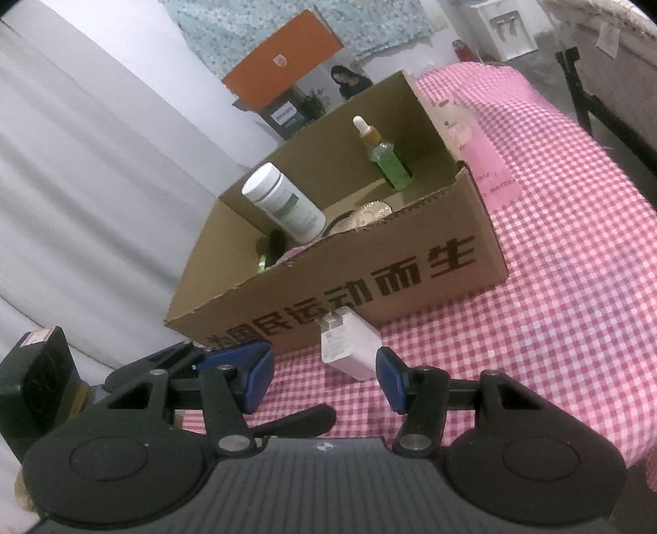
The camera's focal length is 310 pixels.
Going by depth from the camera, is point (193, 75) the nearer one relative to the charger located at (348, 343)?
no

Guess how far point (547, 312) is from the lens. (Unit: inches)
around 6.7 in

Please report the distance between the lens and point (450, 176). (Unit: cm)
around 30.2 cm

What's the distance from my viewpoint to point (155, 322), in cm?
around 113.3 cm

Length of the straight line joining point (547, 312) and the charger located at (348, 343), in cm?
around 14.8 cm

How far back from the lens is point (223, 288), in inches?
around 15.0 in

